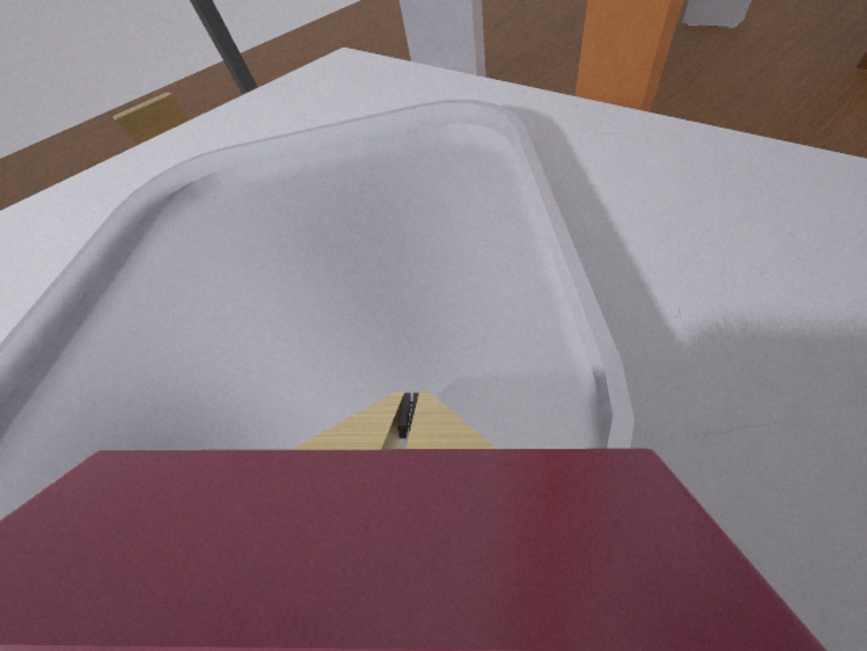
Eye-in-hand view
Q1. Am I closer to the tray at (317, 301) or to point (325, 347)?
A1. Point (325, 347).

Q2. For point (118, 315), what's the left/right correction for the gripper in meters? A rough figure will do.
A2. 0.16 m to the left.

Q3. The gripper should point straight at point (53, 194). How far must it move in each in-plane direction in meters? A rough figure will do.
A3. 0.33 m to the left and 0.07 m up.

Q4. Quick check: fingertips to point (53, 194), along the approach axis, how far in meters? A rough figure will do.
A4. Approximately 0.22 m.

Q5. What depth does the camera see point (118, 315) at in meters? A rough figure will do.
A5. Approximately 0.18 m.

